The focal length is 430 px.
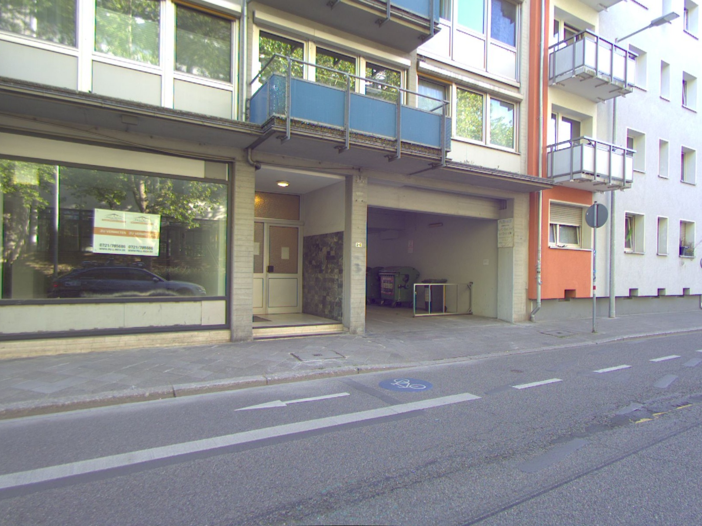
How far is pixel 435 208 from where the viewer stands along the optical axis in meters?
11.4

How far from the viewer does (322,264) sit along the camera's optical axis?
1050 centimetres

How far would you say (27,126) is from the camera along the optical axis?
259 inches

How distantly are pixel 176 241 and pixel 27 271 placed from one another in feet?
12.7

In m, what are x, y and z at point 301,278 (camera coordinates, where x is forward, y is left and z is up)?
(11.44, 1.31, -0.39)

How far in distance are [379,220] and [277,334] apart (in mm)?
8336

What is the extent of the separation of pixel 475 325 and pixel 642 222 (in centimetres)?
887

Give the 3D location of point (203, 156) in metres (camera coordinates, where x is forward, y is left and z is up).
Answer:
(7.93, 2.71, 1.88)

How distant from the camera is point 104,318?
7.13 metres

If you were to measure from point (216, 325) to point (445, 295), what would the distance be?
8.68 meters

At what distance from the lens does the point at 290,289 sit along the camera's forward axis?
11.4 m

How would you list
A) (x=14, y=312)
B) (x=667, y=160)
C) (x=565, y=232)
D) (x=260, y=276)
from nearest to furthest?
1. (x=14, y=312)
2. (x=260, y=276)
3. (x=565, y=232)
4. (x=667, y=160)

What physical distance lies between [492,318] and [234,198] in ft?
25.3

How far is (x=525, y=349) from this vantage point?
28.2ft

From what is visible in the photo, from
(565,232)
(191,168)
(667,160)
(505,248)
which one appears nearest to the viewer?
(191,168)

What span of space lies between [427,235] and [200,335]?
31.2ft

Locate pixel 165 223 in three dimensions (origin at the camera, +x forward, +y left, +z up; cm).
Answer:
(1637, 705, 145)

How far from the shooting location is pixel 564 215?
13.5m

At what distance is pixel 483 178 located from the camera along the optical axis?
10.9 m

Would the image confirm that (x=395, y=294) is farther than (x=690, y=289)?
No

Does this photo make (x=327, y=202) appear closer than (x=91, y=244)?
No

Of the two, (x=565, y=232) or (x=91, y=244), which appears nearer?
(x=91, y=244)

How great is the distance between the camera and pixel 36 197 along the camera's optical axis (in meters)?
11.0
